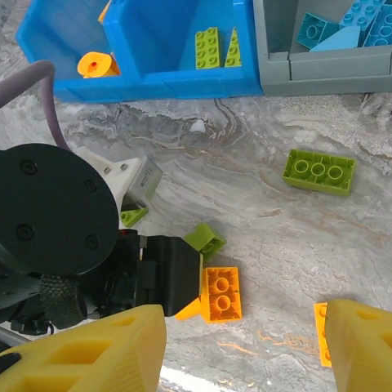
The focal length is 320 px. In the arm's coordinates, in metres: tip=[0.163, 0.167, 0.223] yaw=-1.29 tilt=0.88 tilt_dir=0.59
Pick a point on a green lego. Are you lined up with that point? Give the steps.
Green lego: pixel (319, 171)
Going straight down, the gripper lands at: (327, 321)
Error right in the image ≈ 0.010 m (measured in the arm's xy plane; from this camera angle, the point appears left of the landing spot)
Error up in the image ≈ 0.135 m
Image right, in the arm's axes = (cos(yaw), sin(yaw)) = (cos(-1.29), sin(-1.29)) = (0.277, -0.961)
Image up, in the arm's axes = (-sin(yaw), cos(yaw)) = (0.961, 0.277)
Move = error right · image right + error up · image up = 0.010 · (0.277, -0.961) + 0.135 · (0.961, 0.277) = (0.133, 0.028) m
Target = tip + move = (0.163, 0.167) + (0.133, 0.028) = (0.296, 0.195) m
Distance to move = √(0.133² + 0.028²) = 0.136 m
Lined up (within 0.02 m)? 0.136 ≥ 0.02, so no
